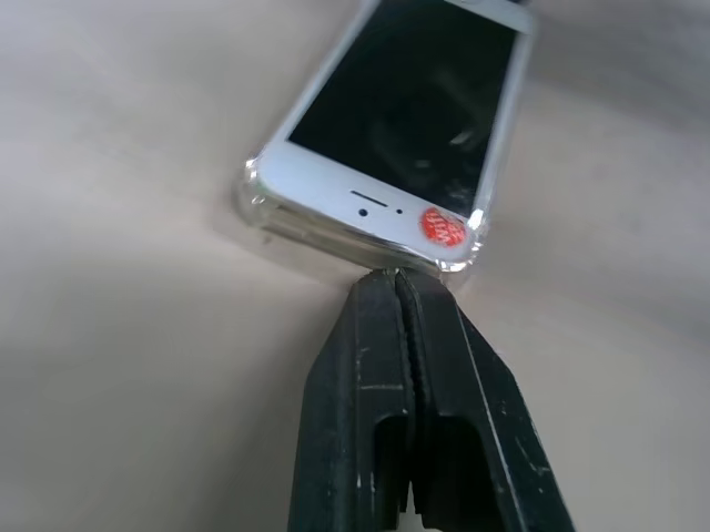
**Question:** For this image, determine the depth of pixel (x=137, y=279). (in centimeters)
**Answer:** about 9.4 centimeters

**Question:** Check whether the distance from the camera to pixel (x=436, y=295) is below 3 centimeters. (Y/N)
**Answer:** N

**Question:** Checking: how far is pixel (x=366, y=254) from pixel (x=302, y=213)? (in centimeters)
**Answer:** about 1.8 centimeters

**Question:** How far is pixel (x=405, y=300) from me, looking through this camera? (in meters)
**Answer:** about 0.076 meters

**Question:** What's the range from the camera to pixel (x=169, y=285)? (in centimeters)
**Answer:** about 9.5 centimeters

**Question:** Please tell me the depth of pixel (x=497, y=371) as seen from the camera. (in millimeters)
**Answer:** about 64 millimeters

